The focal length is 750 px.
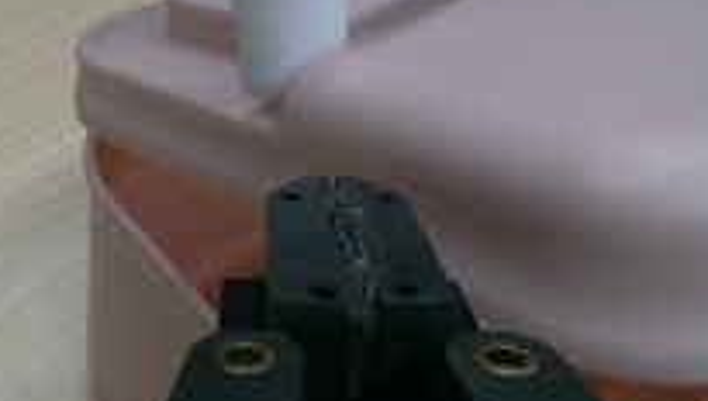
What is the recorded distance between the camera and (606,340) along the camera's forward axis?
4.07 inches

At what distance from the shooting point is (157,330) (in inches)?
7.66

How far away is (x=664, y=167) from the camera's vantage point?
116mm

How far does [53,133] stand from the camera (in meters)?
0.337

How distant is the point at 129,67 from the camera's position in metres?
0.166

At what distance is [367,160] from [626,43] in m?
0.059

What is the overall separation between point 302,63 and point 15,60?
0.906 ft

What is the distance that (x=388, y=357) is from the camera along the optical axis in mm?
81

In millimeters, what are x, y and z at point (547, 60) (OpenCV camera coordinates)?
(34, -25, 140)

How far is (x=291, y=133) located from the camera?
0.133 meters

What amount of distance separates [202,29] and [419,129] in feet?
0.262

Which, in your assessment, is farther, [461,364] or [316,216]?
[316,216]

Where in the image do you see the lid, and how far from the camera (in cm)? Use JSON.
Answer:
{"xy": [637, 84], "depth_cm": 13.2}

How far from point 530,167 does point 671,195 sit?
0.79 inches

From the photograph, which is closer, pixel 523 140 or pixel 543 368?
pixel 543 368

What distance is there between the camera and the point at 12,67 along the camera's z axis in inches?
13.90

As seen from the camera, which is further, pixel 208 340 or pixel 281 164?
pixel 281 164

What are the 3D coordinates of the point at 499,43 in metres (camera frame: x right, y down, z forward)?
(0.025, -0.028, 0.137)
